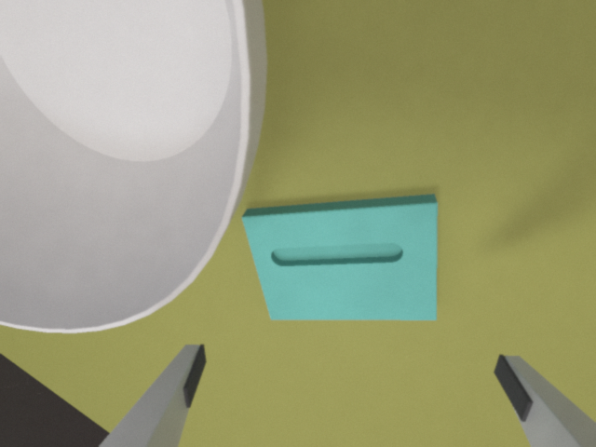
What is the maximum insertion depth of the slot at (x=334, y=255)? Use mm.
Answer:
approximately 5 mm
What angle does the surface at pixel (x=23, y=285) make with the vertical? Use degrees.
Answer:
approximately 10 degrees
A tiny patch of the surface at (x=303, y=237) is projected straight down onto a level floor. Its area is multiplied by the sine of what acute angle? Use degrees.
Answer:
approximately 90 degrees
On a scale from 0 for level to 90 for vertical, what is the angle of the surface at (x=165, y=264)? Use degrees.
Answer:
approximately 77 degrees
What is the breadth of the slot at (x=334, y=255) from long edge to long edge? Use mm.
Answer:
approximately 11 mm
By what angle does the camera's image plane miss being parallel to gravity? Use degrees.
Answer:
approximately 58 degrees
